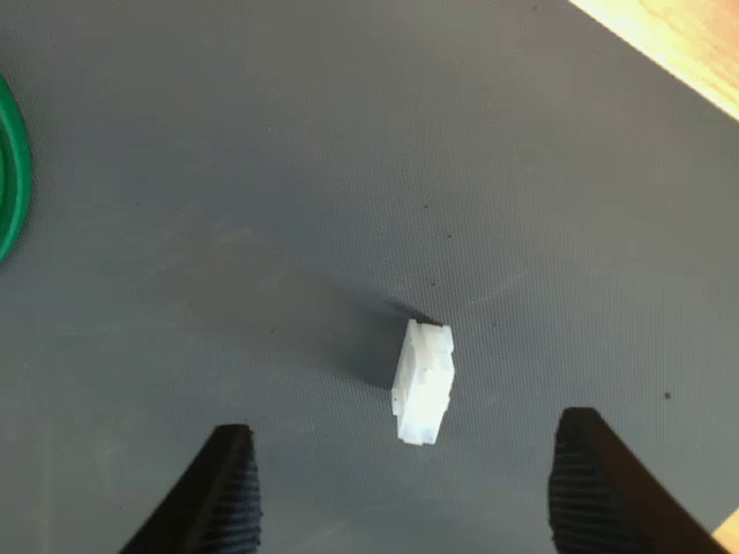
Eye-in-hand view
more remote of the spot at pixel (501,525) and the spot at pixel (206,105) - The spot at pixel (501,525)
